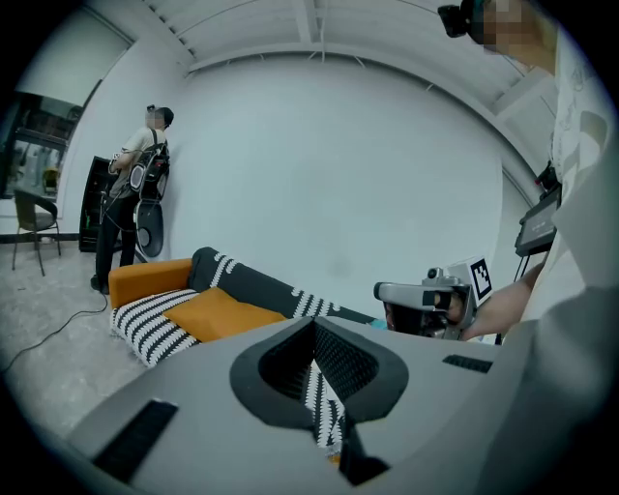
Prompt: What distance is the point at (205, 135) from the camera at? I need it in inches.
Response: ~38 inches

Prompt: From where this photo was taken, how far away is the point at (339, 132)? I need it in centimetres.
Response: ~85 centimetres

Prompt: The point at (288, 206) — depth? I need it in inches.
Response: ~35 inches

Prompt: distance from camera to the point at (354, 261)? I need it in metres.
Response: ~0.86 metres

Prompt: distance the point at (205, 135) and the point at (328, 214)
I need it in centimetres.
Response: ~136 centimetres

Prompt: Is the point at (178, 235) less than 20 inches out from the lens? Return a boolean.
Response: false

